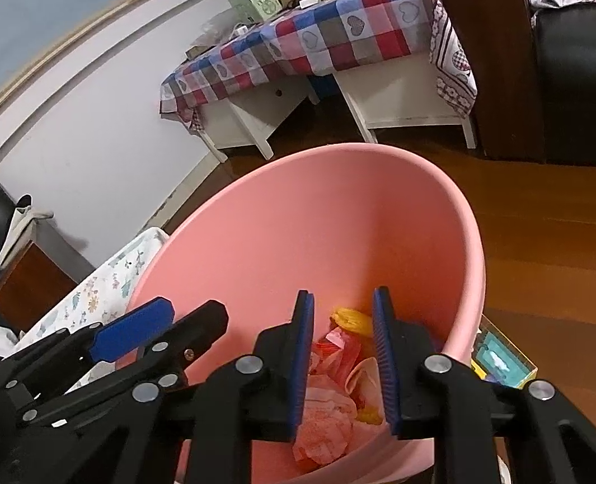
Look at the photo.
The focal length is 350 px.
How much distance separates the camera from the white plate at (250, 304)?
no white plate visible
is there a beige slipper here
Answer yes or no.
no
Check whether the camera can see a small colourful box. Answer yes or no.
yes
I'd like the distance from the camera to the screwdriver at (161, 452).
not in this picture
